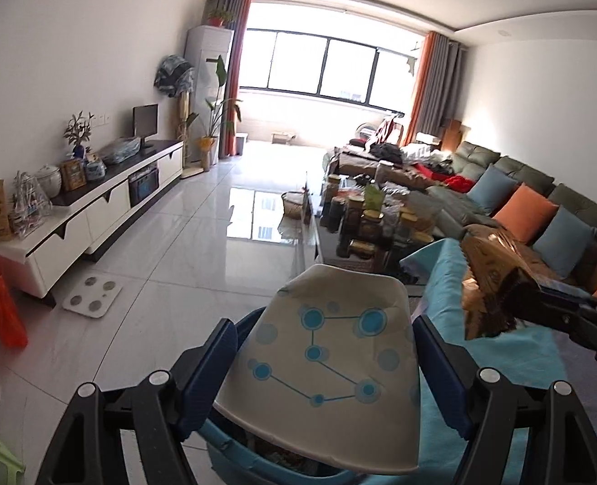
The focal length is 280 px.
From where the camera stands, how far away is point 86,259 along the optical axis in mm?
1365

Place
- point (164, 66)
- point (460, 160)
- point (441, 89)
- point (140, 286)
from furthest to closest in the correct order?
point (441, 89), point (460, 160), point (164, 66), point (140, 286)

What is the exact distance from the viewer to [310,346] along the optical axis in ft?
0.34

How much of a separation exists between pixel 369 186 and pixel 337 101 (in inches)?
154.33

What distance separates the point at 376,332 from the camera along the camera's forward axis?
10.0 cm

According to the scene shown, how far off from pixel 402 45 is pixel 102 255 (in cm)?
509.7

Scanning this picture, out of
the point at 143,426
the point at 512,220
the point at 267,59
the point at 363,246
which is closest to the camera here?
the point at 143,426

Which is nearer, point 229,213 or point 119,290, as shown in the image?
point 119,290

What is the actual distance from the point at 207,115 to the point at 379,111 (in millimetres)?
3173

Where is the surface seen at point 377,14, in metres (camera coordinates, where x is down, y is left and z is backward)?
(-3.085, -0.968, -2.708)

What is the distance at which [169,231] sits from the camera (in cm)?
183.5

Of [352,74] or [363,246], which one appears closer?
[363,246]

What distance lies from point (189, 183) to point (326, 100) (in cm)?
310.9

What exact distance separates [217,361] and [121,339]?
47.90 inches

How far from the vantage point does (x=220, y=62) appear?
8.635 feet

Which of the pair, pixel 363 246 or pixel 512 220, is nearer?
pixel 363 246

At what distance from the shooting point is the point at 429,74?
3002 millimetres

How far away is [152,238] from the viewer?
1713 mm

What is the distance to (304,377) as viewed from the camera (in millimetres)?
95

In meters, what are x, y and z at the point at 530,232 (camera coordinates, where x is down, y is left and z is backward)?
(-0.080, -1.628, -1.465)

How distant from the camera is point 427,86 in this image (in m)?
3.08

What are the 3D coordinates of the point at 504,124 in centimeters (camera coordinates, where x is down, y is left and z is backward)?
(-134.2, -224.3, -226.0)

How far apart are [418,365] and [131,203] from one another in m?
2.06
